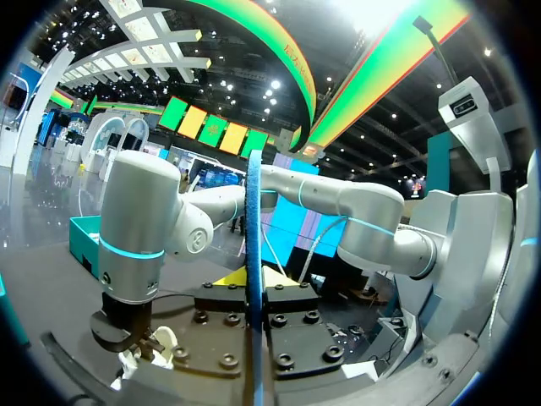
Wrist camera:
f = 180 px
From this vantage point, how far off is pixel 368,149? 221 inches
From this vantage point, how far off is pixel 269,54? 127 inches
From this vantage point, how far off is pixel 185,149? 249 inches
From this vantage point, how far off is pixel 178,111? 221 inches
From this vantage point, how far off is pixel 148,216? 6 inches
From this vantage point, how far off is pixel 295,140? 242 inches
